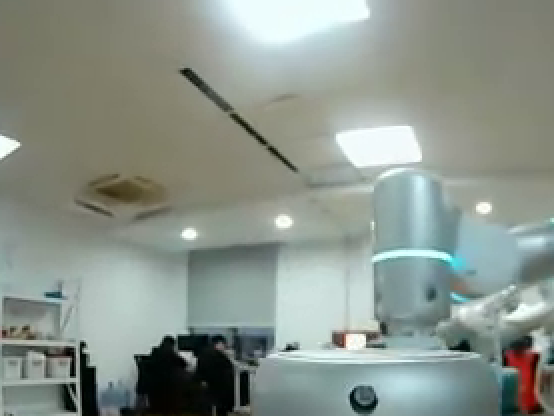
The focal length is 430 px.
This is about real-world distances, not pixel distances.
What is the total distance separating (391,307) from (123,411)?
4739mm

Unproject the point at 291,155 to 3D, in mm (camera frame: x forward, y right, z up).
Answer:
(3700, 110, 463)

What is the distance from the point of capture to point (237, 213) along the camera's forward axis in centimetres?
492.0

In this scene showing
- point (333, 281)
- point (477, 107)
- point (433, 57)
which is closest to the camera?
point (433, 57)

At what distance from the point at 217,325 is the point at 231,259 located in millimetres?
931

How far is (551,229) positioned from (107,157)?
370.6 cm

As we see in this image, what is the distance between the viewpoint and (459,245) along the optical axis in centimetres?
48.7

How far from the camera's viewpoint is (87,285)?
5.026 meters

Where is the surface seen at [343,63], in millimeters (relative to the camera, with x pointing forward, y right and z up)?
(2459, 352, 890)

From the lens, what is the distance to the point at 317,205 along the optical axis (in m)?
4.600

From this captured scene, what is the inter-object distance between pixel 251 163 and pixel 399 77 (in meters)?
1.702

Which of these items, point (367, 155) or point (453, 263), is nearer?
point (453, 263)

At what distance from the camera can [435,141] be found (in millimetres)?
3225

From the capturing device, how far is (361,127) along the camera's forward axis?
316.3cm

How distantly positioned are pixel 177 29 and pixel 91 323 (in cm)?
403.9

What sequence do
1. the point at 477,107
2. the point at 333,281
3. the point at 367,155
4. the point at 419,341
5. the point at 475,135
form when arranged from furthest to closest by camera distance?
the point at 333,281, the point at 367,155, the point at 475,135, the point at 477,107, the point at 419,341

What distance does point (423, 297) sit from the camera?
44.8 centimetres

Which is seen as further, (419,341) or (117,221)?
(117,221)

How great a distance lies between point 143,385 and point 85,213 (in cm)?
237.8

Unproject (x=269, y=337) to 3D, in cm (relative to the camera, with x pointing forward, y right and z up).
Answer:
(534.1, -13.3, -165.5)

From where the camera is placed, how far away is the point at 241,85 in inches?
106.89

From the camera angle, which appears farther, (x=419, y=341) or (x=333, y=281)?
(x=333, y=281)

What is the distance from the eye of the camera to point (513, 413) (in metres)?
1.265
